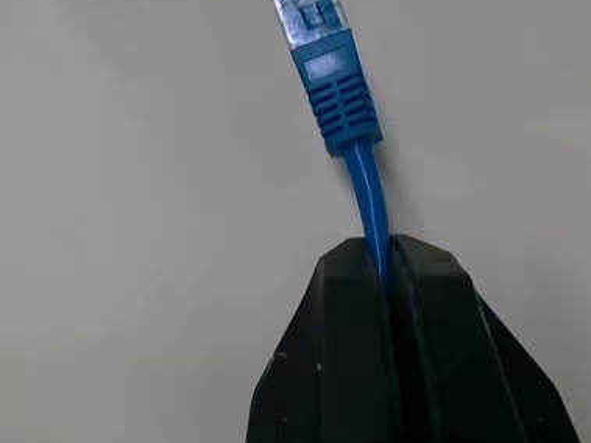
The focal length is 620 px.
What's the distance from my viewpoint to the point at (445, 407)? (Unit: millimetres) It's 61 mm away.
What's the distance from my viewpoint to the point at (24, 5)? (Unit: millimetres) It's 138 mm away.
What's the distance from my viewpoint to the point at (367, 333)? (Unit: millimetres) It's 70 mm away.
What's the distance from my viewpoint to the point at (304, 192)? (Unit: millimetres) It's 117 mm away.
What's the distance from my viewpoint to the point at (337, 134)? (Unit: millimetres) It's 105 mm away.
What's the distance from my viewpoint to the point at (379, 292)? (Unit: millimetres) It's 79 mm away.
